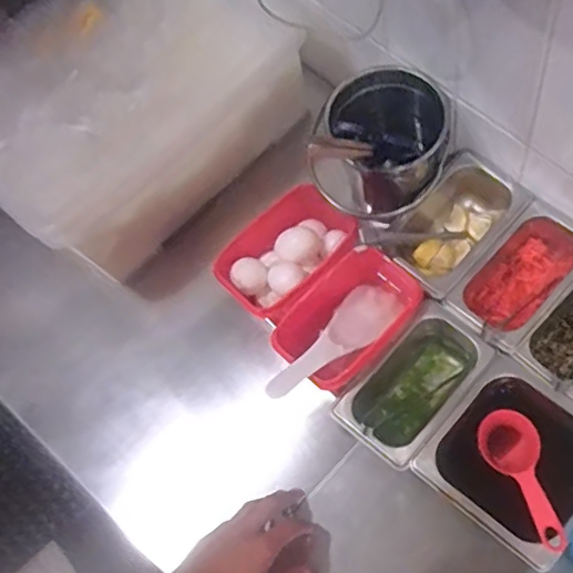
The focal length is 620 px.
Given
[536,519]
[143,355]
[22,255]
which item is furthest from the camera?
[22,255]

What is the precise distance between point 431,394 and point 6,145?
20.59 inches

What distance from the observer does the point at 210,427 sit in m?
0.808

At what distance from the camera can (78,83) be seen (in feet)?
2.548

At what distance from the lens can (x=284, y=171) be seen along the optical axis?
959 mm

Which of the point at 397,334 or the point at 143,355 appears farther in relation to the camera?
the point at 143,355

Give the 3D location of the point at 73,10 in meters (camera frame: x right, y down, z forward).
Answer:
(-0.240, -0.319, 0.878)

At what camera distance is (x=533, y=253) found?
73.4 centimetres

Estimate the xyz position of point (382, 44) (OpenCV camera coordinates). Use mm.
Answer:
(125, -288, 806)

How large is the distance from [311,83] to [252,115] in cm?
10.6

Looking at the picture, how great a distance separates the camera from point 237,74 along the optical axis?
31.40 inches

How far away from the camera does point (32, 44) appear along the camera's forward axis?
0.847m

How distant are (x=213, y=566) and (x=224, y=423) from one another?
0.226m

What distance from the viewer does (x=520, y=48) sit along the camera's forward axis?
0.616 metres

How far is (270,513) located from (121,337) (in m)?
0.368

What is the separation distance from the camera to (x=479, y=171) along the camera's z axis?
0.785 metres

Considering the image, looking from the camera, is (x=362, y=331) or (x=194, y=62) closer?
(x=362, y=331)

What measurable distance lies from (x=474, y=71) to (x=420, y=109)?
0.078 m

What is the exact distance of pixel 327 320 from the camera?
0.748m

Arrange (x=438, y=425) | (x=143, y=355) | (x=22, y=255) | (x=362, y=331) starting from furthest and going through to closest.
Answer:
(x=22, y=255) > (x=143, y=355) > (x=362, y=331) > (x=438, y=425)

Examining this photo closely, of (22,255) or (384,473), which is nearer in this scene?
(384,473)

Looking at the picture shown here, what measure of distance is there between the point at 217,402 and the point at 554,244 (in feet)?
1.535

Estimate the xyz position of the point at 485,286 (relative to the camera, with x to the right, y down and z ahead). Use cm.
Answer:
(24.3, 0.0, 73.1)
